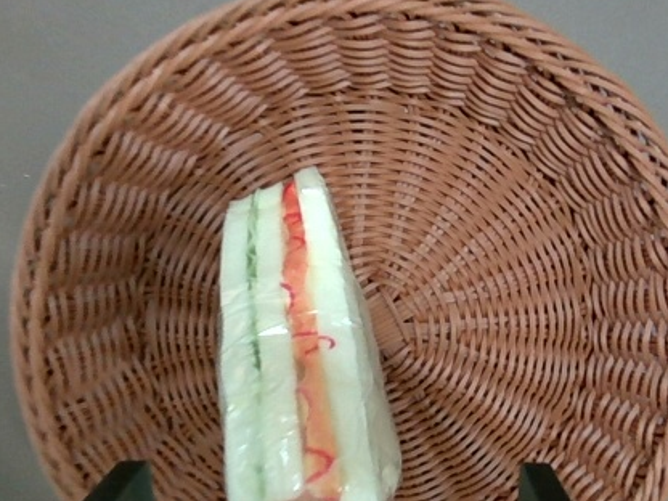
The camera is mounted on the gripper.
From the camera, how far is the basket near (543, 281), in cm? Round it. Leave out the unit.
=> 29
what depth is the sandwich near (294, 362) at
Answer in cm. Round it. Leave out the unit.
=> 22
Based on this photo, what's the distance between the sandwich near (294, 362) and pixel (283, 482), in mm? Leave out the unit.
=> 41
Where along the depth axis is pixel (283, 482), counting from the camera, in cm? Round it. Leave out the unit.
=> 19
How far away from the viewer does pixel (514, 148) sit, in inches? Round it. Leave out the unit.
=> 11
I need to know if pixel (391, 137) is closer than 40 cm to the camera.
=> yes
